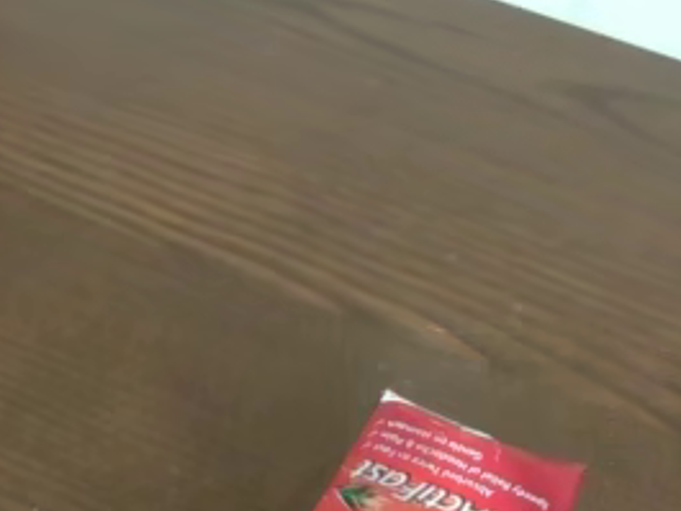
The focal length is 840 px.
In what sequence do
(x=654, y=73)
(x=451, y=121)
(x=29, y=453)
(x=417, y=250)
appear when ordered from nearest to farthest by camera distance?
(x=29, y=453) → (x=417, y=250) → (x=451, y=121) → (x=654, y=73)

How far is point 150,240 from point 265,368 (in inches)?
3.27

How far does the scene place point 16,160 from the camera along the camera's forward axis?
15.19 inches

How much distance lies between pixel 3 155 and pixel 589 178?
28.5 centimetres

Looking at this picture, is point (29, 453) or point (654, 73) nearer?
point (29, 453)

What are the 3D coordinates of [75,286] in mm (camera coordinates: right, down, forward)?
(-99, 12, 331)

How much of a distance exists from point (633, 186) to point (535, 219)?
0.245 feet

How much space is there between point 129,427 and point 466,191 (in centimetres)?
20.5

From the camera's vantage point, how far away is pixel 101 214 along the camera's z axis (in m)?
0.37

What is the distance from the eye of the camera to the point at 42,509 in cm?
25.9

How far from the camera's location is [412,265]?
366mm

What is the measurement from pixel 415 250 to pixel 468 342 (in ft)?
0.19

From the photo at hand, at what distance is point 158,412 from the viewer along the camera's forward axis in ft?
0.95

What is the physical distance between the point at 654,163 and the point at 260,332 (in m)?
0.26

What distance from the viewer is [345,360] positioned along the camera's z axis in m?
0.32

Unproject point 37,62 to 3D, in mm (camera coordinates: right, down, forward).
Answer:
(-152, -97, 449)

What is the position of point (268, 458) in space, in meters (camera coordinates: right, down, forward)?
(-0.023, 0.068, 0.282)

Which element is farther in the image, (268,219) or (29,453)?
(268,219)

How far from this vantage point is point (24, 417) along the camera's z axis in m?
0.28

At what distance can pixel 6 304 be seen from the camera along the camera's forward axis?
32.1 centimetres

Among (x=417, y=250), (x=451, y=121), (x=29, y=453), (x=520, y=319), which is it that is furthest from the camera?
(x=451, y=121)

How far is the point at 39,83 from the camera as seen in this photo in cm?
43.5

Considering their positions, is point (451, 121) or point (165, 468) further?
point (451, 121)
